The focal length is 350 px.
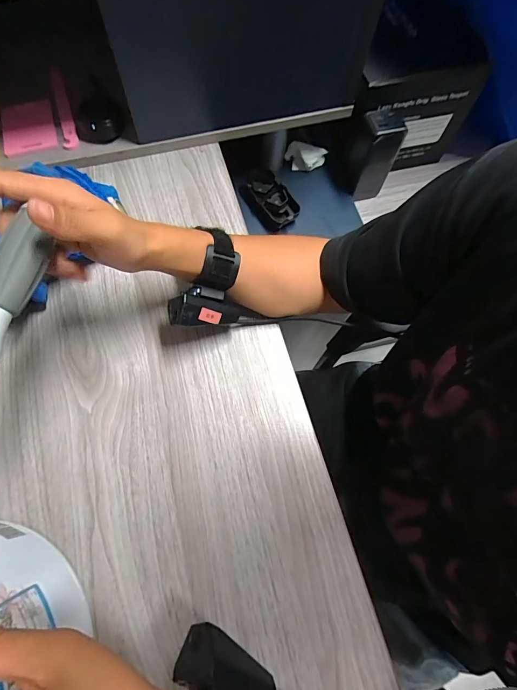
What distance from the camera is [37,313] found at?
15.40 inches

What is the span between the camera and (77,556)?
31.2 cm

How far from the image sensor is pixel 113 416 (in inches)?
14.04

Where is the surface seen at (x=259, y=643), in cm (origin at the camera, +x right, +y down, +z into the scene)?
(0.0, 24.6, 29.8)

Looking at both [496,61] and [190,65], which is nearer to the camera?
[190,65]

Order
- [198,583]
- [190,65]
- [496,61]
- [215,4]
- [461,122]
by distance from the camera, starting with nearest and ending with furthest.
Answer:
[198,583] → [215,4] → [190,65] → [496,61] → [461,122]

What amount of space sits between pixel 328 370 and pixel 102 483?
400 millimetres

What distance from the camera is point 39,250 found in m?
0.234

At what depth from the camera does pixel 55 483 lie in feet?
1.084

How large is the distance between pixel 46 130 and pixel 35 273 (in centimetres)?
36.1

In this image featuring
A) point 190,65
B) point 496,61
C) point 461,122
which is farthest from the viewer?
point 461,122

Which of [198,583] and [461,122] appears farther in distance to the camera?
[461,122]

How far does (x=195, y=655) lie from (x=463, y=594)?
206mm

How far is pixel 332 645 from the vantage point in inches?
11.89

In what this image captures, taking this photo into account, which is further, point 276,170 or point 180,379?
point 276,170

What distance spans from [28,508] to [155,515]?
0.118 metres

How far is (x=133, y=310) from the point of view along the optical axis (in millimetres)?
398

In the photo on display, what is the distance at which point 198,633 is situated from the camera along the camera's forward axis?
236 mm

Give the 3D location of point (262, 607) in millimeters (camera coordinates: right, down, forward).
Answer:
(2, 224, 308)

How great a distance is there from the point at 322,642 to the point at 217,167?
0.533m

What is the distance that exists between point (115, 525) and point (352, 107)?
0.594 meters

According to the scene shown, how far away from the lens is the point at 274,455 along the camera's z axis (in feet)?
1.155

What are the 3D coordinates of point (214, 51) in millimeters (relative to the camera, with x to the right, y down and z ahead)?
(-56, -365, 431)
